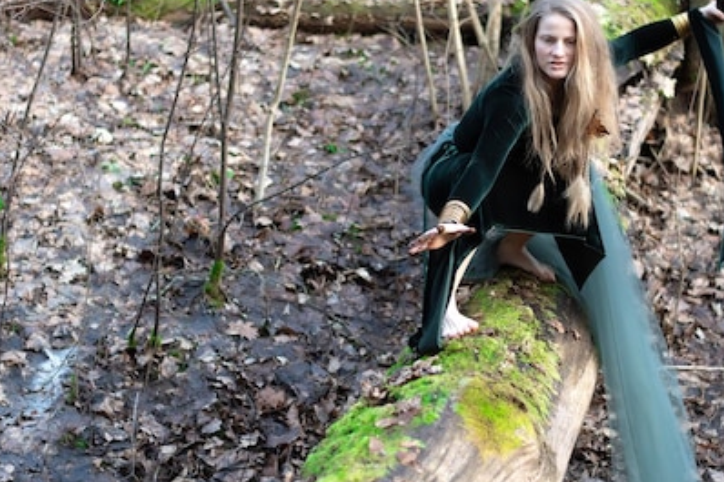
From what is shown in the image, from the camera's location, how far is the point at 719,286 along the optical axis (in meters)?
7.04

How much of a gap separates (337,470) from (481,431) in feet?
1.96

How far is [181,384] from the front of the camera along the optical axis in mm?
5702

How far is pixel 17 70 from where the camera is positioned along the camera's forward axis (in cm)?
779

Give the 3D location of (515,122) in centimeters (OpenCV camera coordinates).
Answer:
(65, -50, 461)

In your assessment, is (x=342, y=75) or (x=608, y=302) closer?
(x=608, y=302)

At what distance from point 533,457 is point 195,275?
9.24 feet

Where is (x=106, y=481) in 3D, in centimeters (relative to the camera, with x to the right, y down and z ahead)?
(-118, 111, 515)

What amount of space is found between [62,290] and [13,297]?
0.26m

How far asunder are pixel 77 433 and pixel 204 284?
123 centimetres

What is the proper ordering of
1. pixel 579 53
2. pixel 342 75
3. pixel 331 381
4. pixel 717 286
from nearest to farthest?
pixel 579 53 → pixel 331 381 → pixel 717 286 → pixel 342 75

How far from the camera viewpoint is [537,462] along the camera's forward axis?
4144 millimetres

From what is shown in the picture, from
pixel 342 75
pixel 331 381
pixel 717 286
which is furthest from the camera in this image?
pixel 342 75

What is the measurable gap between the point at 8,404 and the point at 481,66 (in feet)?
13.1

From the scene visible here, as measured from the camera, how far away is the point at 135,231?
258 inches

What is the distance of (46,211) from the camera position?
6.57 m

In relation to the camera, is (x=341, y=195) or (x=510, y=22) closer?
(x=341, y=195)

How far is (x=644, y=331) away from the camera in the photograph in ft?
16.3

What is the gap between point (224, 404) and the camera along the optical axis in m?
5.62

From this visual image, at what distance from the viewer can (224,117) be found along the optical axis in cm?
592

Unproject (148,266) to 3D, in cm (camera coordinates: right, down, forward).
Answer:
(-123, 15, 638)

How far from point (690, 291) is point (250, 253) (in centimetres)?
281

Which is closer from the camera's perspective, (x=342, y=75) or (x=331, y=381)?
(x=331, y=381)
